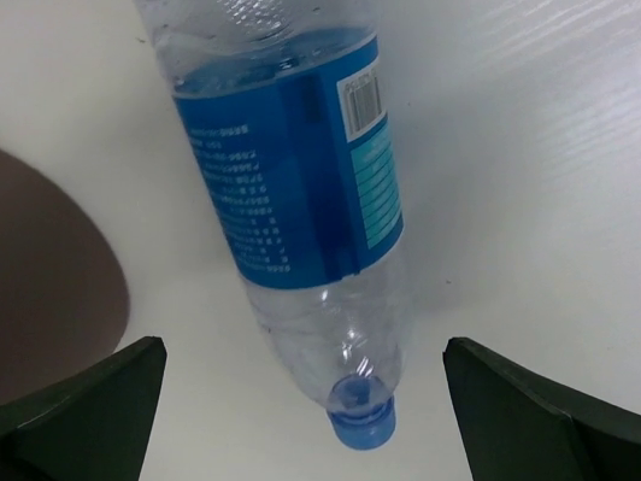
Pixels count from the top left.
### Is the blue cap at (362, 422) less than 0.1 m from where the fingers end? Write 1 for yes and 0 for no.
1

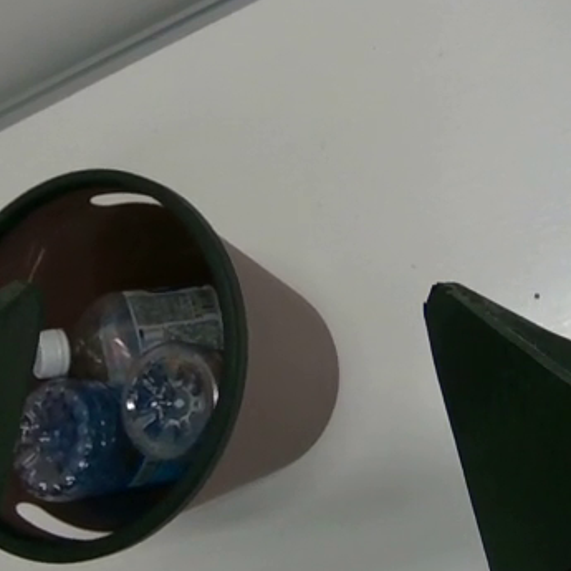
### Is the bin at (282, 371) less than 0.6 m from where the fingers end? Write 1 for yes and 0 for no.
1

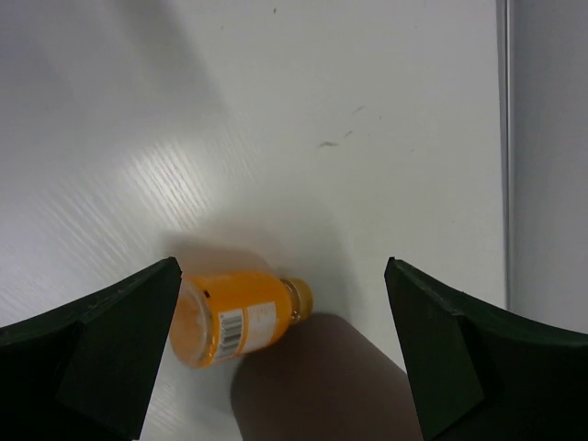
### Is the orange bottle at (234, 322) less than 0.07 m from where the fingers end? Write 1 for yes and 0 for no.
0

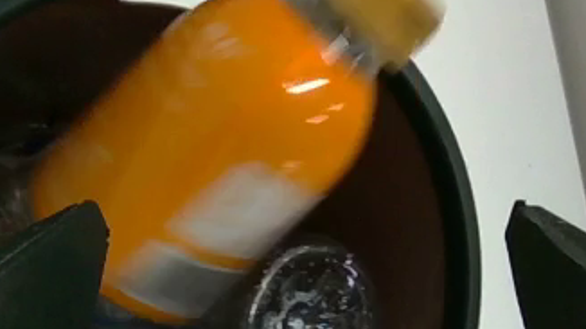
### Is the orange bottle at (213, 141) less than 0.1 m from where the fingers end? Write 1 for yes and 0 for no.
1

